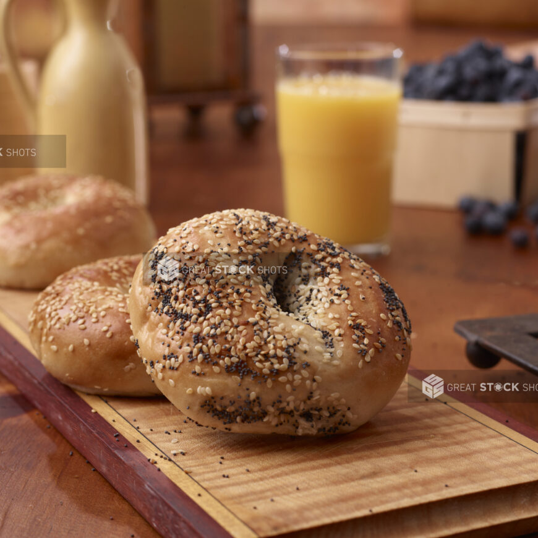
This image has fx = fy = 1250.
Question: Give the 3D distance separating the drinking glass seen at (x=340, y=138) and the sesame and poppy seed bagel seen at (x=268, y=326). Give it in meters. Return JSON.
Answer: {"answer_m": 0.250}

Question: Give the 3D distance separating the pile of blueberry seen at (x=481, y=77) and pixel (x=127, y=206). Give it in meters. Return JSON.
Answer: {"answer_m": 0.273}

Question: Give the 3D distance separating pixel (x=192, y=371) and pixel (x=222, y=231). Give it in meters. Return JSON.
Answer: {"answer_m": 0.061}

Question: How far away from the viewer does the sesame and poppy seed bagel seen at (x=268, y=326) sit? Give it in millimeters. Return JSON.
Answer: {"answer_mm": 498}

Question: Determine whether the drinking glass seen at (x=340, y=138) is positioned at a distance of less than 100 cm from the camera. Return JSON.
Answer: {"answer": true}

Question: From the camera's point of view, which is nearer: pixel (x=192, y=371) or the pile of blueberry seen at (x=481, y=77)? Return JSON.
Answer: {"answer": "pixel (x=192, y=371)"}

